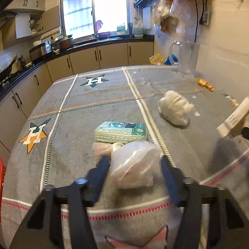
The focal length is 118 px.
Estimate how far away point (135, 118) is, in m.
0.237
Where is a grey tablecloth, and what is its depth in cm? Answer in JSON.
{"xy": [78, 119], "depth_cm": 24.0}
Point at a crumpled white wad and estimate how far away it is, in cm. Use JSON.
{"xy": [174, 109], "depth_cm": 20.0}
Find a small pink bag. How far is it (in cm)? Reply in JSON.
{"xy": [102, 148], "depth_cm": 15.1}
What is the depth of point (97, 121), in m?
0.233
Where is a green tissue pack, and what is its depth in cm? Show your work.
Location: (120, 131)
Endpoints: (94, 131), (146, 133)
Size in the image = √((146 − 94)² + (133 − 131)²) = 52 px
Real size ≈ 7.6 cm
Distance from the camera = focal length × real size / size in the image = 118 × 7.6 / 52 = 17.2 cm
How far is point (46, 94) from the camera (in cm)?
34.2
